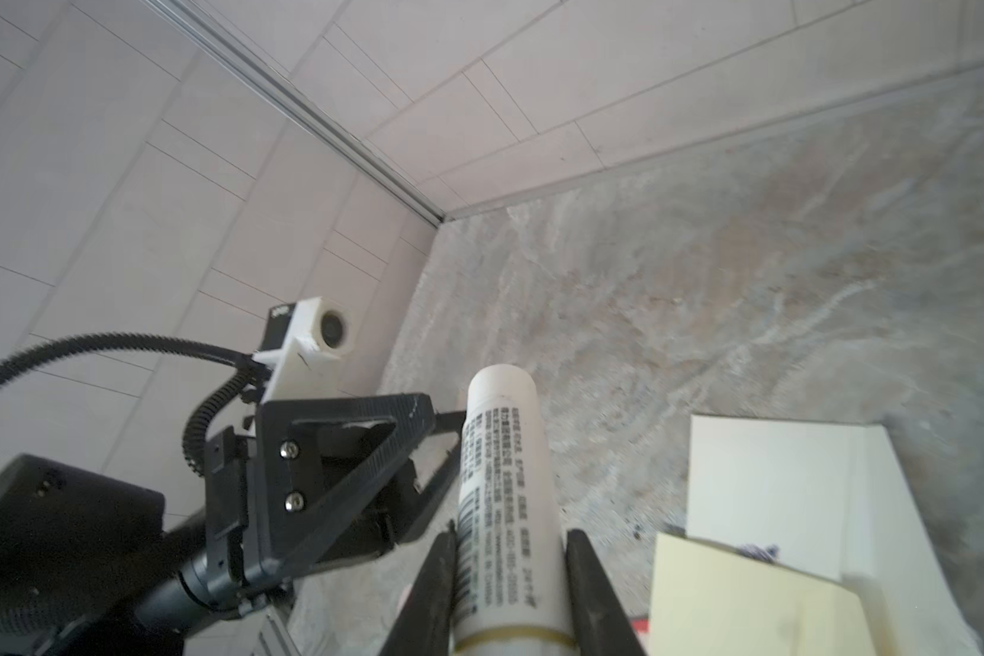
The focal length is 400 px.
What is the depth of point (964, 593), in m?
0.220
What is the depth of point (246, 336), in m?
0.648
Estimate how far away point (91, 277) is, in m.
0.527
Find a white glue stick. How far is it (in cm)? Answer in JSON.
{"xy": [511, 580], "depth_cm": 7.3}
